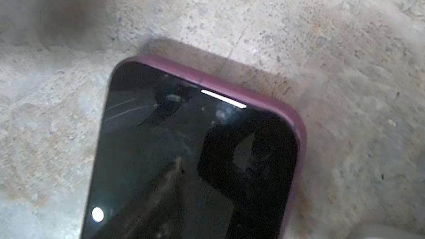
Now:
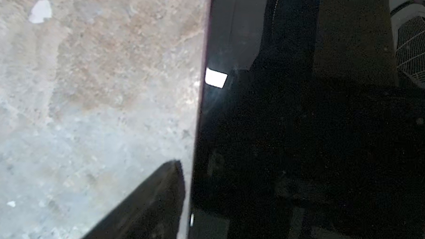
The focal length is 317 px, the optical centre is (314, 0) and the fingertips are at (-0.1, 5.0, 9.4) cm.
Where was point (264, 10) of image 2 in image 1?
[135, 165]
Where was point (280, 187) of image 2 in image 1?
out of view
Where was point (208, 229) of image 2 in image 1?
out of view
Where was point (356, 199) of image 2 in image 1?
out of view
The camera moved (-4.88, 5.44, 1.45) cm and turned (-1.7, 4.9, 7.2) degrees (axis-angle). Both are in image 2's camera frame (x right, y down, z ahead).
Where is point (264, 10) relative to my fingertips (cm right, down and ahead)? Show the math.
Match in image 1: (135, 165)
Lens distortion: small
Without the rotation = (135, 165) rotated by (1.7, -4.9, -7.2) degrees = (124, 185)
Parallax in y = 185 - 10 = 175 px
Pixels from centre = 185 - 0 = 185 px
Depth = (focal length * move down - pixels from centre * move ahead) / parallax = (317 * 5.44 - 185 * 1.45) / 175 = (1724.48 - 268.25) / 175 = 1456.23 / 175 = 8.3 cm
Right of the camera = (x - centre x) * depth / focal length = (264 - 314) * 8.3 / 317 = -1.3 cm
Down from the camera = (y - centre y) * depth / focal length = (10 - 0) * 8.3 / 317 = 0.3 cm
Offset = (right, down, depth) - fingertips = (-1.3, 0.3, 8.3) - (-0.1, 5.0, 9.4) = (-1.2, -4.7, -1.1) cm
Between the fingers? no
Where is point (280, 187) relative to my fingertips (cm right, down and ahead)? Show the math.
Match in image 1: out of view, so can't triangulate
Depth ≈ 9.4 cm
Right of the camera ≈ -1.0 cm
Down from the camera ≈ 5.2 cm
Offset = (right, down, depth) - fingertips = (-1.0, 5.2, 9.4) - (-0.1, 5.0, 9.4) = (-0.9, 0.2, 0.0) cm
Between the fingers? yes
